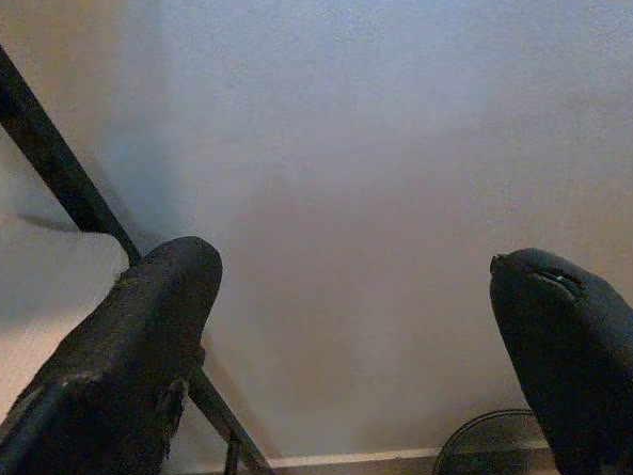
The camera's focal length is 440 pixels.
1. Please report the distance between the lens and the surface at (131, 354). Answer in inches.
2.5 inches.
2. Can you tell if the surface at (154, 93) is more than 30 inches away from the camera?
No.
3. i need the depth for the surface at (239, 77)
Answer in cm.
30.6 centimeters.
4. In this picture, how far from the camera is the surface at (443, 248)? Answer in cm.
42.3 centimeters.
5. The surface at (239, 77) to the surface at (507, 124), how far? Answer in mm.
204 millimeters.
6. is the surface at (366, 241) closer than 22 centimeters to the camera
No.
